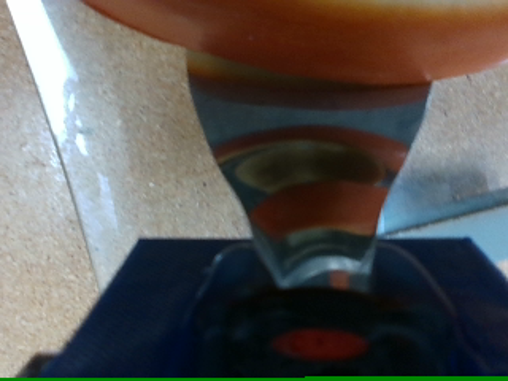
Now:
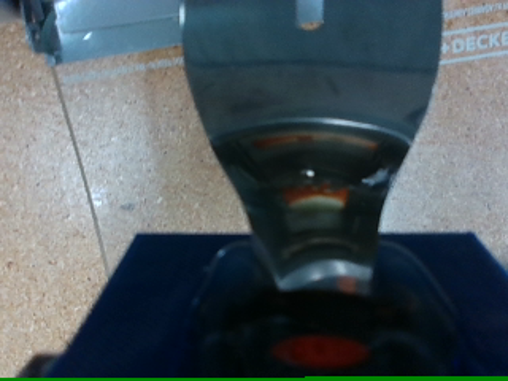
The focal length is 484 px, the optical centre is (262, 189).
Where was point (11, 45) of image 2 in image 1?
out of view
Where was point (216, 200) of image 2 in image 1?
[177, 121]
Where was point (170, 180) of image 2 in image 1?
[129, 102]
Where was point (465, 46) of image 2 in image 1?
out of view
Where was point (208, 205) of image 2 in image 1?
[170, 127]
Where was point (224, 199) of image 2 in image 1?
[185, 119]
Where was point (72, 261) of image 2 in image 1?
[33, 191]
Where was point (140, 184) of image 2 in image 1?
[98, 108]
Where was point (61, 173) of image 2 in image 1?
[15, 100]
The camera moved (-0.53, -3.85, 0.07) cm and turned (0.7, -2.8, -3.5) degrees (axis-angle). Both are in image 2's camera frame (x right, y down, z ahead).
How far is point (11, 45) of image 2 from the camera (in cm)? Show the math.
In image 1: out of view, so can't triangulate
Estimated depth ≈ 23.0 cm
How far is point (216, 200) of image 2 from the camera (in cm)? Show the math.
In image 1: (177, 121)
Lens distortion: small
Without the rotation = (177, 121) rotated by (-0.7, 2.8, 3.5) degrees = (205, 123)
Shift in y = 123 - 200 = -77 px
Pixels from centre = 123 - 189 = -66 px
Depth = (focal length * move down - pixels from centre * move ahead) / shift = (484 * (-3.85) - (-66) * 0.07) / (-77) = (-1863.4 - (-4.62)) / (-77) = -1858.78 / (-77) = 24.1 cm
